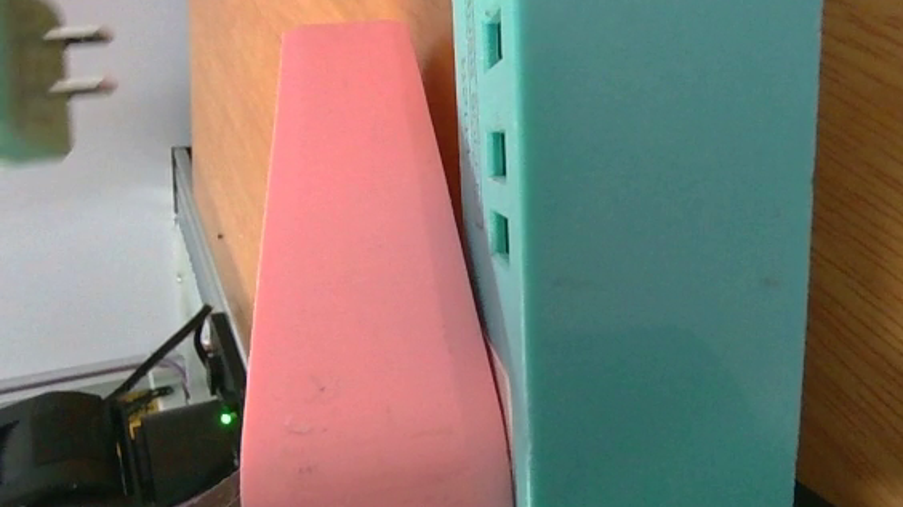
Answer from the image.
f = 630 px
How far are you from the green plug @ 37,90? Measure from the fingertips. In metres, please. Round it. 0.14 metres.
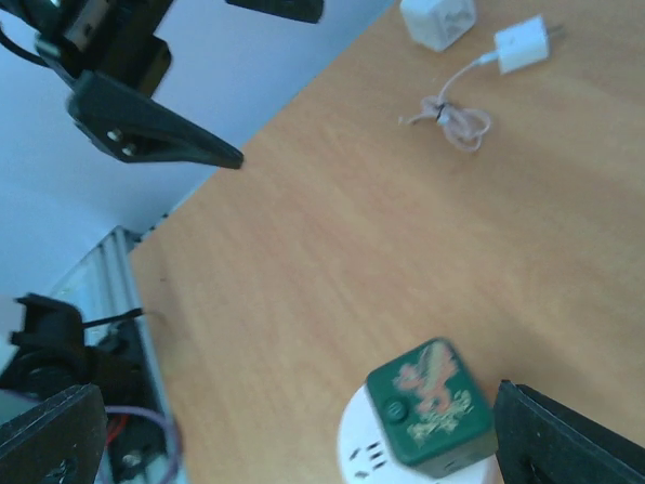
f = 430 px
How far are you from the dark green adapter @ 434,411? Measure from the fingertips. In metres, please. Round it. 0.15 metres.
